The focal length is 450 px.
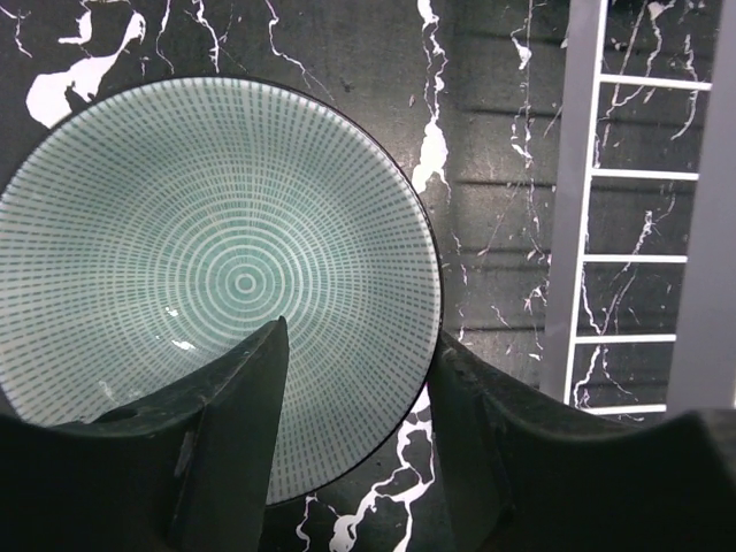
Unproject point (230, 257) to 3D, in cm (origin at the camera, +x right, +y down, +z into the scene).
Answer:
(-4.3, -0.7, 14.9)

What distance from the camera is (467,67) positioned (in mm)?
167

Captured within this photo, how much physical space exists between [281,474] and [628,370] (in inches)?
6.35

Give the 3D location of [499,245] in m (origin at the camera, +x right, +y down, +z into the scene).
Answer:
(0.056, -0.014, 0.181)

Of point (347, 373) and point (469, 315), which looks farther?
point (469, 315)

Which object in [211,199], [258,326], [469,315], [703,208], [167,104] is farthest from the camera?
[469,315]

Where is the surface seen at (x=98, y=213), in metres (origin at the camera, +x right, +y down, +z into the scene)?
(-0.069, -0.017, 0.119)

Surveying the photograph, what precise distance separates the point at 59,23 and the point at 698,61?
238 mm

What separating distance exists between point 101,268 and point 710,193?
0.144 m

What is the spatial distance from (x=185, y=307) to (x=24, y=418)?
0.172 ft

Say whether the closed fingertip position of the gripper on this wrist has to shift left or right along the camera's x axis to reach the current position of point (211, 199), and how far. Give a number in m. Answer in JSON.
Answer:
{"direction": "left", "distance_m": 0.043}

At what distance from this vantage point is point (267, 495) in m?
0.115

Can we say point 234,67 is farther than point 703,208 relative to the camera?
Yes

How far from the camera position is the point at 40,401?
0.363ft

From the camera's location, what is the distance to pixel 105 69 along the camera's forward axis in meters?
0.149

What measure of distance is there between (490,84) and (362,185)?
85 mm

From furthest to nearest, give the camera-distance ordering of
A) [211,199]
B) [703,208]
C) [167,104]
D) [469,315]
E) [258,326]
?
1. [469,315]
2. [258,326]
3. [211,199]
4. [167,104]
5. [703,208]

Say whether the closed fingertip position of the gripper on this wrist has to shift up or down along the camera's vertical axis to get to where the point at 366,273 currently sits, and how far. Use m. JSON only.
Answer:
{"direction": "up", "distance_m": 0.021}

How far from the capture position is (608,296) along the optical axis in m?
0.193

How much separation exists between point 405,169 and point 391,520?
0.149 meters

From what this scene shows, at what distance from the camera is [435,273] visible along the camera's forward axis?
4.64 inches

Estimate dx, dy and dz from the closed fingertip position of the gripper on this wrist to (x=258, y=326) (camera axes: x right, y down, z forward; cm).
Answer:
(-3.3, -0.3, 0.7)

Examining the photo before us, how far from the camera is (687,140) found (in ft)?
0.609

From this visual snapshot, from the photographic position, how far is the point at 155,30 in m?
0.150

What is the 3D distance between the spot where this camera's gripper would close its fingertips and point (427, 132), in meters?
0.081

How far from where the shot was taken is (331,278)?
14.8 centimetres

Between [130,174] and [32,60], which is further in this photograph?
[32,60]
